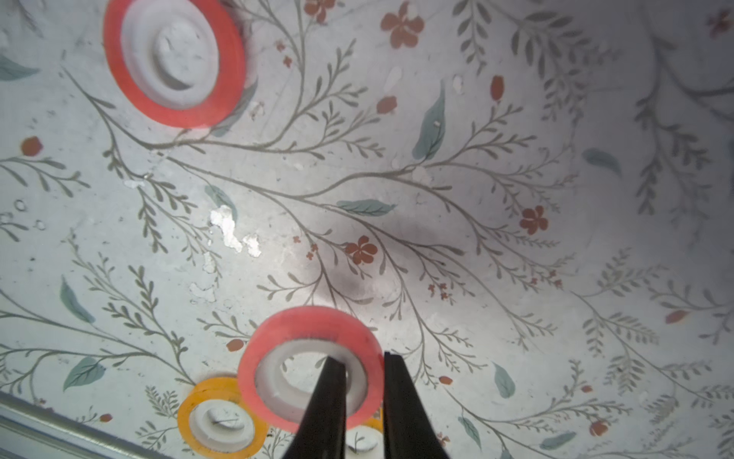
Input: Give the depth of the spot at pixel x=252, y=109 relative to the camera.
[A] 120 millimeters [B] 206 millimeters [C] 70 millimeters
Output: A
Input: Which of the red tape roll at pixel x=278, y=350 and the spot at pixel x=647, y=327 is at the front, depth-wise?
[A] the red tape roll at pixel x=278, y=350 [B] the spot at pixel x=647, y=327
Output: A
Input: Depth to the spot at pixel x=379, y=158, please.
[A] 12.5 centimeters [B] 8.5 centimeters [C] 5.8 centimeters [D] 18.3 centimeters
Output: A
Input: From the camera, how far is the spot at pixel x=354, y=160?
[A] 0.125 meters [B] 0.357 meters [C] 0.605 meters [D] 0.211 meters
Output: A
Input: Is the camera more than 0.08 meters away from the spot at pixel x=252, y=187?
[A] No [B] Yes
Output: B
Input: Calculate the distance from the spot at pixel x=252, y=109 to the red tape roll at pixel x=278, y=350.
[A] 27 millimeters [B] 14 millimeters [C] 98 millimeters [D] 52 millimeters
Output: C
